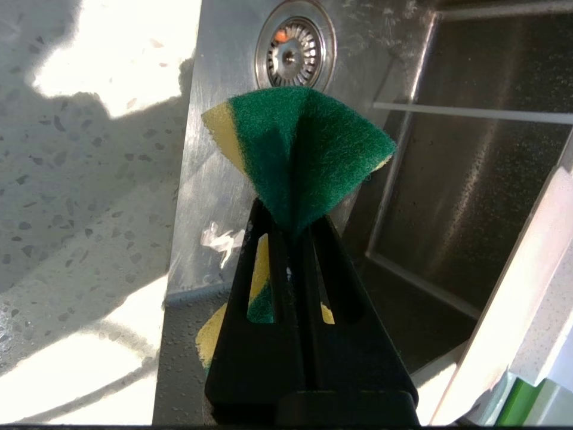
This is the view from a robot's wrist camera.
<question>i need the depth for pixel column 453, row 125</question>
<answer>0.538 m</answer>
<question>How much distance lies between pixel column 119, row 209 and pixel column 87, row 96, point to point?</question>
<answer>0.033 m</answer>
<question>Looking at this photo, what's the depth of pixel column 541, row 95?</question>
<answer>0.472 m</answer>
<question>I'm wondering how far pixel column 234, row 38 is from pixel column 444, row 226.</question>
<answer>0.379 m</answer>
<question>Could you check which is nearer to the camera, pixel column 444, row 226 or pixel column 87, row 96?</question>
<answer>Pixel column 87, row 96</answer>
<question>Relative to the camera, is pixel column 119, row 209 farther off than pixel column 389, row 254? (yes/no)</question>
<answer>No</answer>
<question>Camera-to-pixel column 234, row 38 range?</question>
<answer>0.364 m</answer>
